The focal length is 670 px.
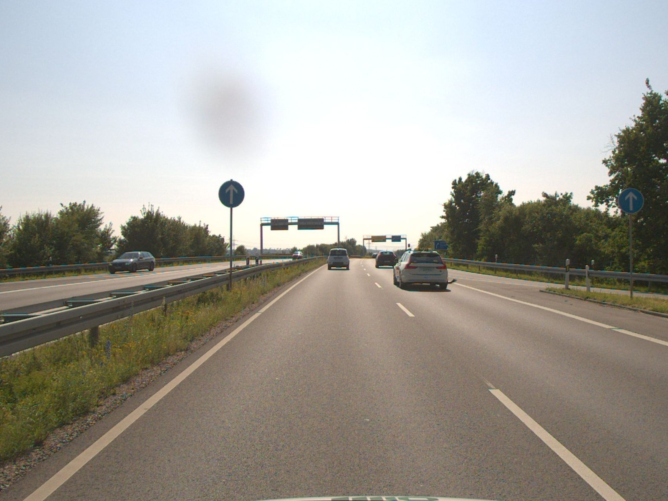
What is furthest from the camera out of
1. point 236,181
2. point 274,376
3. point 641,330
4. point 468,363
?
point 236,181

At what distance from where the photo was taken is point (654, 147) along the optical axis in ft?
109

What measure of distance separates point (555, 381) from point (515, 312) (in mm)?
8545

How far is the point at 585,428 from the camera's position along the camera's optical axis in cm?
577

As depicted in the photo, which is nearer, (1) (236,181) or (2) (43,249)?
(1) (236,181)

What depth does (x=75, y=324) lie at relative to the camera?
828 centimetres

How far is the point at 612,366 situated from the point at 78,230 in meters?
53.9

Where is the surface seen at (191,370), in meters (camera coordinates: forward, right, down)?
(8.29, -1.74, 1.40)

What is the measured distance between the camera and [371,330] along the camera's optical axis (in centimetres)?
1254

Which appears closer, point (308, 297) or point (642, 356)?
point (642, 356)

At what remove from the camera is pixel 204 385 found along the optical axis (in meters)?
7.44

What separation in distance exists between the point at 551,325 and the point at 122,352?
8.69 meters

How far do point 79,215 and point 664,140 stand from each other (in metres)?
47.2

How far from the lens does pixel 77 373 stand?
6445 millimetres

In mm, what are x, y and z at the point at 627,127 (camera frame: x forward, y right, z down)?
(36220, 15952, -6351)

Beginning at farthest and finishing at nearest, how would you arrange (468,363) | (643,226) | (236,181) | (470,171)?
1. (470,171)
2. (643,226)
3. (236,181)
4. (468,363)

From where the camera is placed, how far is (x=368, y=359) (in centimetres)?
926

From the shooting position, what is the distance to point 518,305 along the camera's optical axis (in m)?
18.3

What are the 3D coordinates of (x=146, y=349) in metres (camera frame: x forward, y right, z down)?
(9.03, -2.49, 1.25)

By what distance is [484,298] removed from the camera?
21279 mm

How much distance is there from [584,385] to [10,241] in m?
51.2

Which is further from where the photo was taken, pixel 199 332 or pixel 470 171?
pixel 470 171

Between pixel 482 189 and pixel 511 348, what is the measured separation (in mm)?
62184
